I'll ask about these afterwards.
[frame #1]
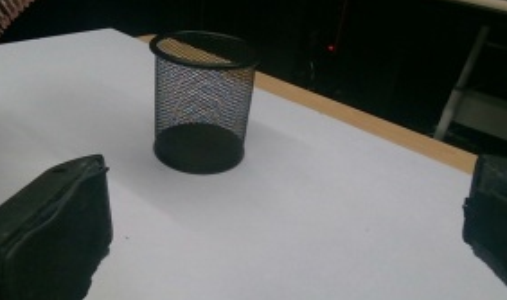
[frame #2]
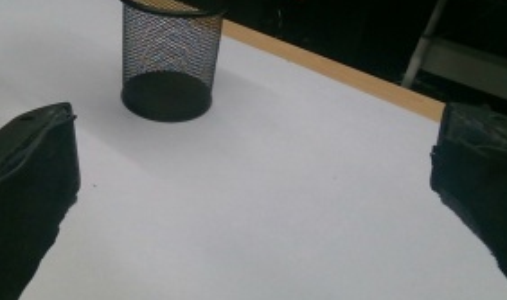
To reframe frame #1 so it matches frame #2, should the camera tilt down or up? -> down
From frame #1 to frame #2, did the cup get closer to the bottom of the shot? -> no
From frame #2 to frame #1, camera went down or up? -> up
